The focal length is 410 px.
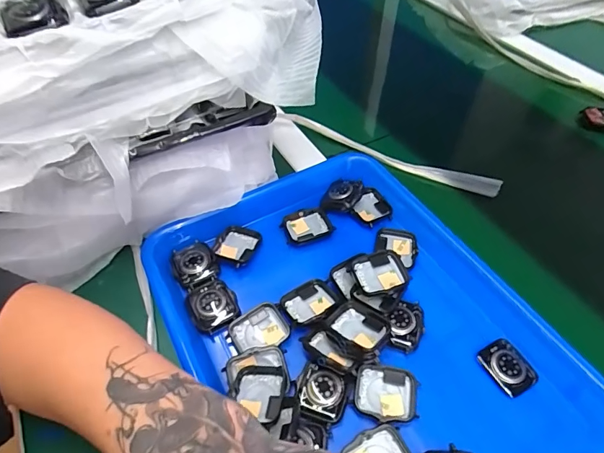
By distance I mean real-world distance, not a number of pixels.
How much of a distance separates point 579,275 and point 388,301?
78.9cm

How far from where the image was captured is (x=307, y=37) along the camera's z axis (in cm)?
31.6

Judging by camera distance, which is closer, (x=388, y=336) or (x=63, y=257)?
(x=388, y=336)

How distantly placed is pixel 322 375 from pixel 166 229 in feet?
0.638

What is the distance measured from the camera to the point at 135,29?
0.281m

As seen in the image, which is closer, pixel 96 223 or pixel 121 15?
pixel 121 15

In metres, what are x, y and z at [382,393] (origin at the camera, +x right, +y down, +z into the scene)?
(0.060, 0.124, 0.305)

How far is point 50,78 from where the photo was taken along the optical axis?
274 millimetres

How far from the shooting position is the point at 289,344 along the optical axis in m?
0.324

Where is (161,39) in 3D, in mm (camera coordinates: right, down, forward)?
(-99, -132, 293)

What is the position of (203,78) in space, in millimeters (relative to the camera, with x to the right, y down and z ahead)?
(-74, -110, 309)

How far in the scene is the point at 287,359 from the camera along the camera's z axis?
32.2 centimetres

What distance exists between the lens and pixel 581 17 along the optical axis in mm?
671

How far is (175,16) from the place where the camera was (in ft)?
0.953

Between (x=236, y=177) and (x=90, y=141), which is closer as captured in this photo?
(x=90, y=141)

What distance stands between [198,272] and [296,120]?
0.239 m

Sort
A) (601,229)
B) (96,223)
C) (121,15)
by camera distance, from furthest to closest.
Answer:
(601,229), (96,223), (121,15)

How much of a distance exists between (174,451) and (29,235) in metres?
0.236

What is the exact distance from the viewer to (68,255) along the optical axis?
34.8 cm

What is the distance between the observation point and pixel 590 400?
28.3cm

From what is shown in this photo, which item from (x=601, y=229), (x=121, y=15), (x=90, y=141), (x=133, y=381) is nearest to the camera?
(x=133, y=381)

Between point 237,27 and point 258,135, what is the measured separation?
108 mm

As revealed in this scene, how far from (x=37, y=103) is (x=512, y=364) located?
384 millimetres
